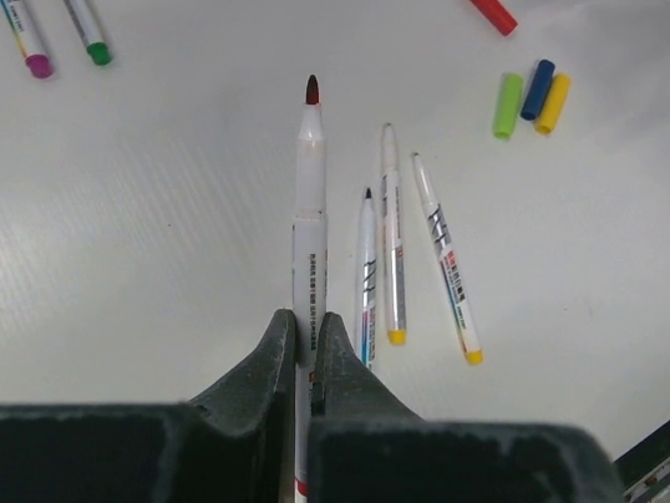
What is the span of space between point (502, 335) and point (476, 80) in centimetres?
16.5

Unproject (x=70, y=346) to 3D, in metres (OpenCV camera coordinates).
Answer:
(-0.128, 0.046, 0.232)

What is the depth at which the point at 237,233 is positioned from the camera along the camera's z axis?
26.2cm

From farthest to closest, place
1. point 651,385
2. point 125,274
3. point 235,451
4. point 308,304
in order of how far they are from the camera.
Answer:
point 651,385 > point 125,274 > point 308,304 > point 235,451

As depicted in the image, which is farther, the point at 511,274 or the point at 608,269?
the point at 608,269

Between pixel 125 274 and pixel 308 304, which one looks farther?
pixel 125 274

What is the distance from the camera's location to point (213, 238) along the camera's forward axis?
0.848ft

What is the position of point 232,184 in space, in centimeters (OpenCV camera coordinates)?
(-5.6, -3.6, 26.5)

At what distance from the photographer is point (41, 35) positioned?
0.249m

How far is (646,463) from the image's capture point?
0.322 m

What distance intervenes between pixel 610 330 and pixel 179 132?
0.982 ft

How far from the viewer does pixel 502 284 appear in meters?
0.305

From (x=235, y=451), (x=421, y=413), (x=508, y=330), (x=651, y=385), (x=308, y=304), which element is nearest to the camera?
(x=235, y=451)

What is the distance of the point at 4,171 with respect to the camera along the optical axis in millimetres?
235

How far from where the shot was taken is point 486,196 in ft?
1.019

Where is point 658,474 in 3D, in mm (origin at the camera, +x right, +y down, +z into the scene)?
(221, 153, 325)

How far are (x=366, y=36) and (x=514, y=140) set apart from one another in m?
0.117

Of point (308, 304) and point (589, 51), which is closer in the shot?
point (308, 304)

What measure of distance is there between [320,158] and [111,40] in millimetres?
192

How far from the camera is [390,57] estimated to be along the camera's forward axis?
304 mm

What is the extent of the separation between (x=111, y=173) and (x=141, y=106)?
40mm

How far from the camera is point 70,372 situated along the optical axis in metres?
0.230

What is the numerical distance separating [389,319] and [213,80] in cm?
16.5
